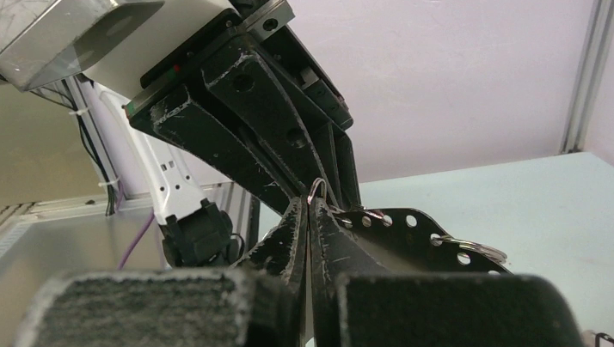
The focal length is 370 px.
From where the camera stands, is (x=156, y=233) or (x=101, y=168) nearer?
(x=156, y=233)

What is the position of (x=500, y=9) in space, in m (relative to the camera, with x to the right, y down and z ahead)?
(0.365, -0.312, 0.681)

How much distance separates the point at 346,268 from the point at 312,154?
3.32 inches

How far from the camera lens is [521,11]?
0.685m

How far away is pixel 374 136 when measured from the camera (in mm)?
800

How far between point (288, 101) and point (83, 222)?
785 mm

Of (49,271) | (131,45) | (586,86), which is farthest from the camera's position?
(586,86)

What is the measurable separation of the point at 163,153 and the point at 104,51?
355 millimetres

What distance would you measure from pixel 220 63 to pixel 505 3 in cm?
73.4

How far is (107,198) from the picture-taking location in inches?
32.88

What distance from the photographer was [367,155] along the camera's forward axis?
2.698 ft

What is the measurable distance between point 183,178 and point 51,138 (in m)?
0.937

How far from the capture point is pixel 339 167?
0.672 feet

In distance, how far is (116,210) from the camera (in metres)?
0.790

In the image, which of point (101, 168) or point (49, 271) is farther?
point (101, 168)

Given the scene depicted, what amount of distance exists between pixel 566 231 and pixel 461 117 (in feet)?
1.011

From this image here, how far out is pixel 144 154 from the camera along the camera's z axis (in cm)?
45.3

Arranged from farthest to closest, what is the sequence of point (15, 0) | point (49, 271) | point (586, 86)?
point (586, 86)
point (49, 271)
point (15, 0)

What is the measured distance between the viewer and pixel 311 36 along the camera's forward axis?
68.9 cm

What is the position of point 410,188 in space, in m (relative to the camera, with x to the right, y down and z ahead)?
(0.206, 0.029, 0.735)

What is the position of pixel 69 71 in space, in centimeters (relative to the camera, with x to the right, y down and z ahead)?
(-7.7, -3.3, 11.8)

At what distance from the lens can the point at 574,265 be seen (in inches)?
20.45

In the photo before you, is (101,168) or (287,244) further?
(101,168)
